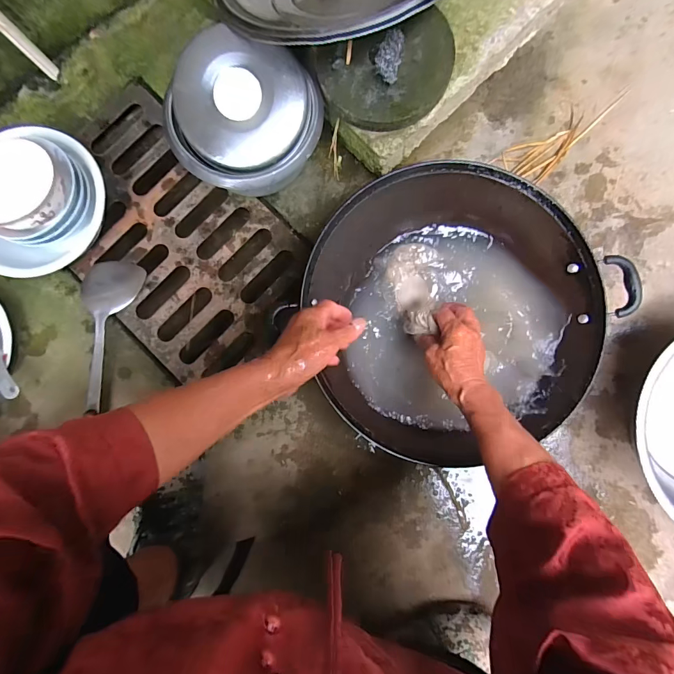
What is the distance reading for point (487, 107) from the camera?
1.910ft

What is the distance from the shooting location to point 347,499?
1.816 feet

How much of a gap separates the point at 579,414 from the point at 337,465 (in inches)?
15.08

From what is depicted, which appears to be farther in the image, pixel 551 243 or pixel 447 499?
pixel 447 499

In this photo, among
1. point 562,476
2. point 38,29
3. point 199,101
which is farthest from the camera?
point 38,29

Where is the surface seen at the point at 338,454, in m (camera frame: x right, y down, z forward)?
(0.002, 0.183, 0.556)

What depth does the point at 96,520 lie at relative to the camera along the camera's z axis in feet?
0.836

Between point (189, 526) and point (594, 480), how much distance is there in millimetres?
604

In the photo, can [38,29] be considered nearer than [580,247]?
No

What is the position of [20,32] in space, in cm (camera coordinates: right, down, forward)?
(-46.0, -44.1, 52.1)

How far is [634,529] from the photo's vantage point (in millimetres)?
540

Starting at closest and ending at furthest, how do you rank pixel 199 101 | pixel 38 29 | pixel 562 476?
pixel 562 476
pixel 199 101
pixel 38 29

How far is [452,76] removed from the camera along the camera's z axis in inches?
20.26

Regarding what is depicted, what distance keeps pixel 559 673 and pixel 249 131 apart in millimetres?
631

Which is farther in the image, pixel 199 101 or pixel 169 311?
pixel 169 311

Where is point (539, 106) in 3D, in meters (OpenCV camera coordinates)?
(0.327, -0.372, 0.579)

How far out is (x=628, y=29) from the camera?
575 millimetres

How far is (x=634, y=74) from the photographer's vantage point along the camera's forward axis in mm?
569

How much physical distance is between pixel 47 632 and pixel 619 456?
68.7 cm

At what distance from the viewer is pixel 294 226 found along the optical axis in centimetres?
60.2

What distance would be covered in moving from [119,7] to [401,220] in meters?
0.587

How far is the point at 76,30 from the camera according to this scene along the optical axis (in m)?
0.575

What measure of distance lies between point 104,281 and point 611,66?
2.922ft
